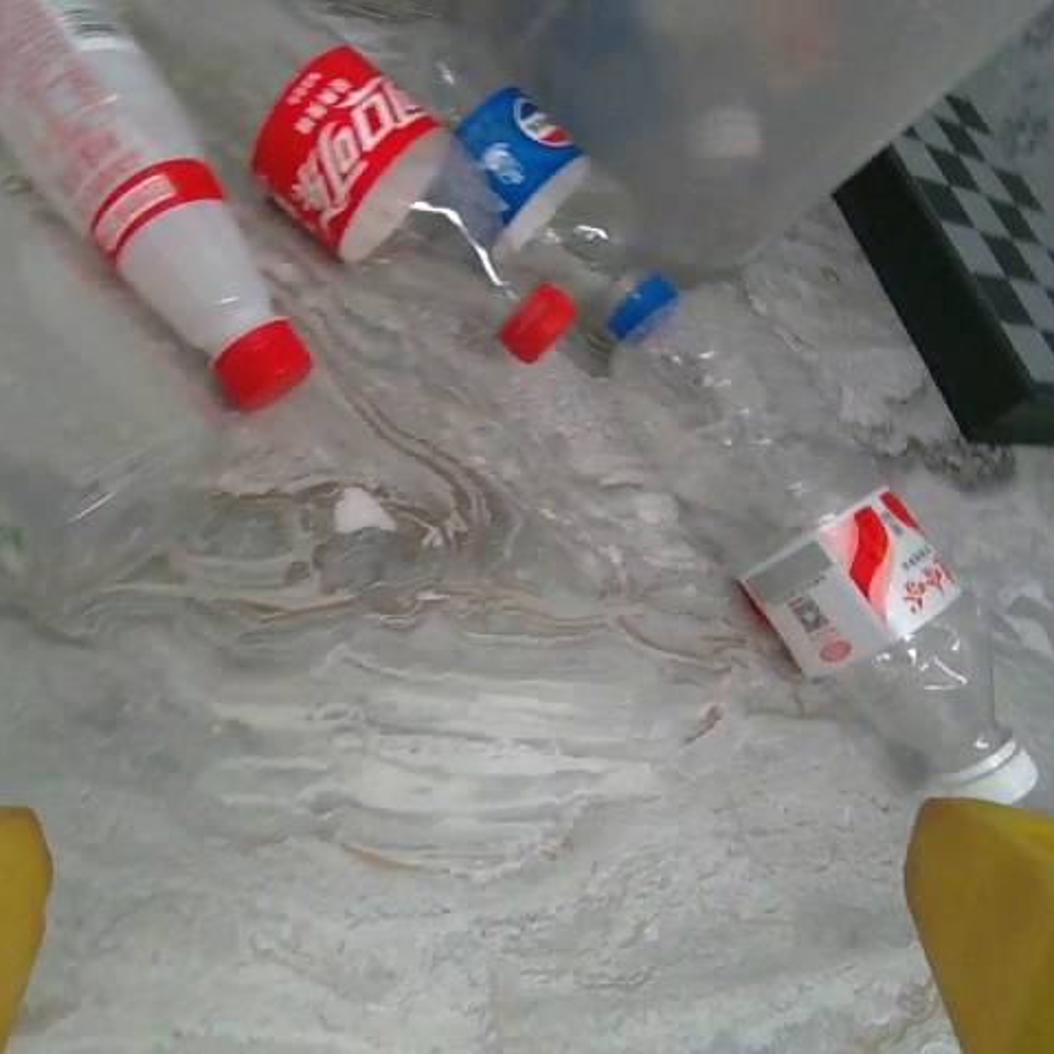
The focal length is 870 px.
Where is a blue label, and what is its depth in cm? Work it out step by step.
Position in the image: (519, 150)
Endpoints: (472, 111), (543, 186)
Apparent size = √((543 - 472)² + (186 - 111)²) = 103 px
Physical size ≈ 4.2 cm
Depth = focal length · physical size / apparent size = 870 · 4.2 / 103 = 35.5 cm
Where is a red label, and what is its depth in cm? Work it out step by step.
Position in the image: (343, 143)
Endpoints: (281, 97), (409, 207)
Apparent size = √((409 - 281)² + (207 - 97)²) = 169 px
Physical size ≈ 5.9 cm
Depth = focal length · physical size / apparent size = 870 · 5.9 / 169 = 30.4 cm
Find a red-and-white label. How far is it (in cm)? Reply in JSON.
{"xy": [857, 576], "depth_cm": 30.9}
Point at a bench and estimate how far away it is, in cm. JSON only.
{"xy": [473, 835], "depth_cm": 26.0}
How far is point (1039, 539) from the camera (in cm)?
48.7
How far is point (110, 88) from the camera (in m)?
0.26
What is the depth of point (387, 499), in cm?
30.4
